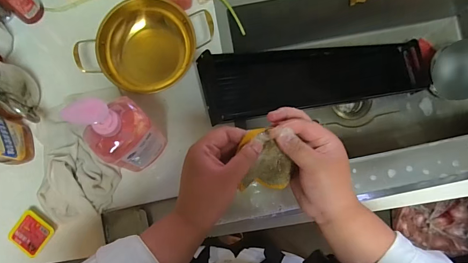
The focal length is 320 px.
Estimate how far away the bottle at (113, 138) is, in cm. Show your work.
Endpoints: (80, 98), (144, 169)
Physical span ≈ 14.8 cm
Span in pixels = √((144 - 80)² + (169 - 98)²) = 96 px
Depth = focal length × physical span / span in pixels = 320 × 14.8 / 96 = 49.3 cm
